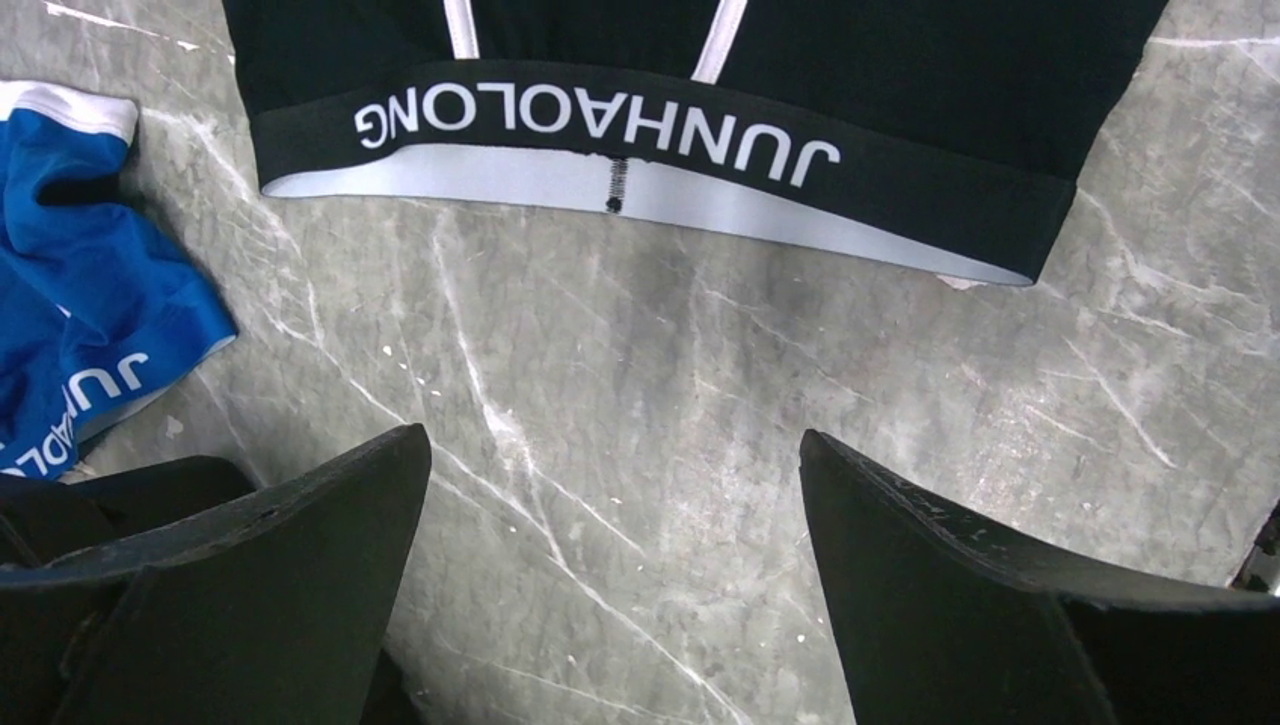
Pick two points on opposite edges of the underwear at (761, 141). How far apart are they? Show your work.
Actual span ≈ 32.0 cm
Edges: (254, 141), (1092, 141)
Apparent span = 1092 - 254 = 838 px
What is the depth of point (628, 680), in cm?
27.7
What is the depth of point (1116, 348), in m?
0.211
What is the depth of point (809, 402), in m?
0.240
